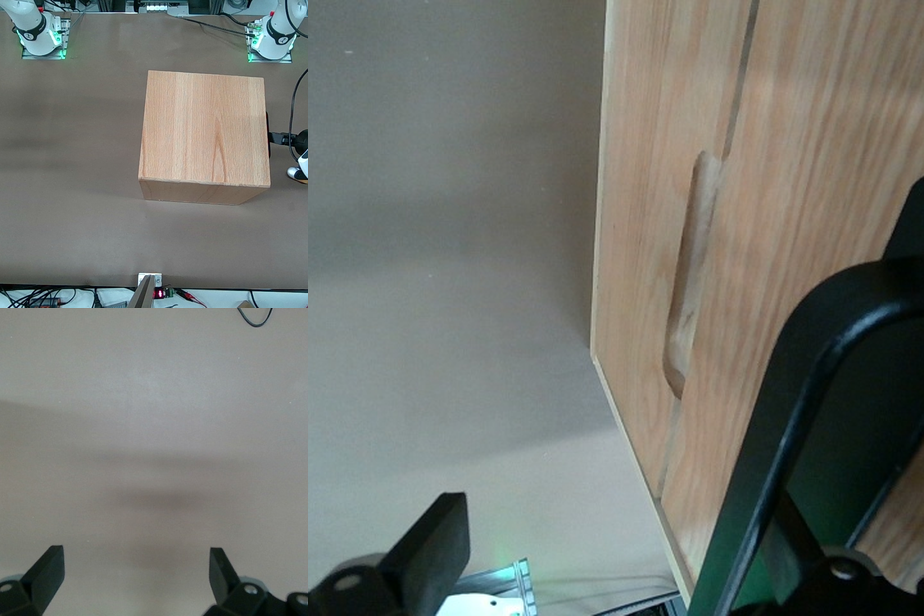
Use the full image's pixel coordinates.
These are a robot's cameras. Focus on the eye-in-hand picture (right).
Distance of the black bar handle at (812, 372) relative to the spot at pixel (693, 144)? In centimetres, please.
Roughly 14.1cm
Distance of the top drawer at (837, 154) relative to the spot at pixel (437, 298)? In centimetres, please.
Roughly 30.6cm
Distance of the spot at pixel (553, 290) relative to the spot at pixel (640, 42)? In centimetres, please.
Roughly 19.5cm
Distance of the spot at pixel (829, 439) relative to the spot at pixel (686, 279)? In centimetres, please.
Roughly 11.3cm
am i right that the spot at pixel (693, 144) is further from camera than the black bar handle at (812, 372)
Yes
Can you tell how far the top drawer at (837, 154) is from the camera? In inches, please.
Roughly 5.2in
